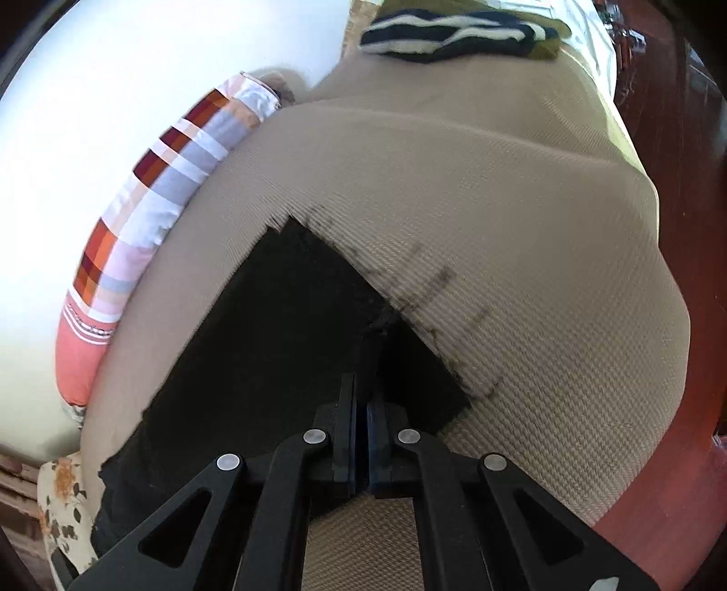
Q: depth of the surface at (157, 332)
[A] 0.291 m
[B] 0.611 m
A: A
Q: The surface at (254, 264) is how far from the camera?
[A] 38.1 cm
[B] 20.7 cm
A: B
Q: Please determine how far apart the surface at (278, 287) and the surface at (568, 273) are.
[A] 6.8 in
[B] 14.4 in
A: A
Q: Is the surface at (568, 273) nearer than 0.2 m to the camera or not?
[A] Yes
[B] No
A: A
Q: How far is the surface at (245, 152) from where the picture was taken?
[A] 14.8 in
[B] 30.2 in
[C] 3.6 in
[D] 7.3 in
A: A
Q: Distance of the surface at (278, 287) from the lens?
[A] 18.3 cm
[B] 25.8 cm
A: A
